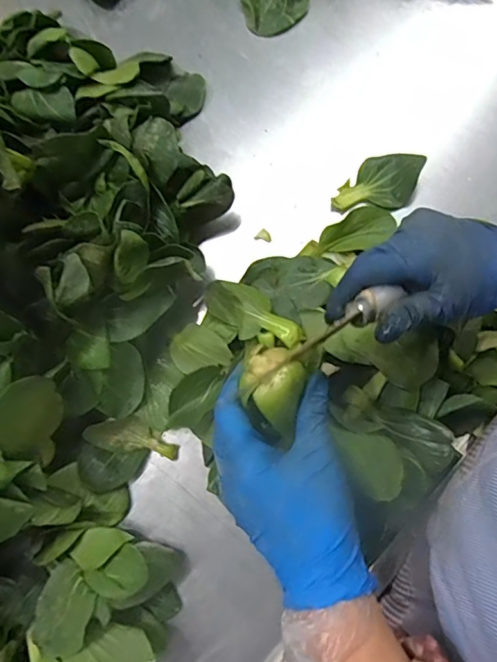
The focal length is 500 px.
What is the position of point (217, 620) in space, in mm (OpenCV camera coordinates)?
(-24, 240, 443)

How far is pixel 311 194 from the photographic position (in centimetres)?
48.4

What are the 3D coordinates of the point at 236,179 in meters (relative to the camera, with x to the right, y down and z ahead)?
(-0.011, -0.152, 0.497)

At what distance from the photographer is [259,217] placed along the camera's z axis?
496 mm

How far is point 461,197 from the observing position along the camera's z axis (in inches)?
18.71

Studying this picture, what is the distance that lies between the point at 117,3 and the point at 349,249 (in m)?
0.364

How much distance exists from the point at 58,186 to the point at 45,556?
0.303m

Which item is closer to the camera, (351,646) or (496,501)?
(496,501)

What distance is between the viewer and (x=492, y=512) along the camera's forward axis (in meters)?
0.229

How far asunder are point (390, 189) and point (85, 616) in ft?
1.450

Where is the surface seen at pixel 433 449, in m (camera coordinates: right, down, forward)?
(0.140, 0.089, 0.379)

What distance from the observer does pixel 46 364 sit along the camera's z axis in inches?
17.35

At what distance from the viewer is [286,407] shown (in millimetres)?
301

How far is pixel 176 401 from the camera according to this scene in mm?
455

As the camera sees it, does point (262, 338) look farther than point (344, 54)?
No

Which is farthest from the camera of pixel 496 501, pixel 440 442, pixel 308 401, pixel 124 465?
pixel 124 465

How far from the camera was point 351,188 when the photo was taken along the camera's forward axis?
47.3 cm

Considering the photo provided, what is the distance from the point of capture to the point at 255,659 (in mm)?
432

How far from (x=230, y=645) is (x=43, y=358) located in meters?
0.284

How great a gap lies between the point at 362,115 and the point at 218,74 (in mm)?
154

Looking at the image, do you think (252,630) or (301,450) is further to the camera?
(252,630)

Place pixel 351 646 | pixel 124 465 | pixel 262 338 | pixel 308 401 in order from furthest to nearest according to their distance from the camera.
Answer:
1. pixel 124 465
2. pixel 262 338
3. pixel 308 401
4. pixel 351 646

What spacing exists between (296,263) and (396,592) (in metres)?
0.282
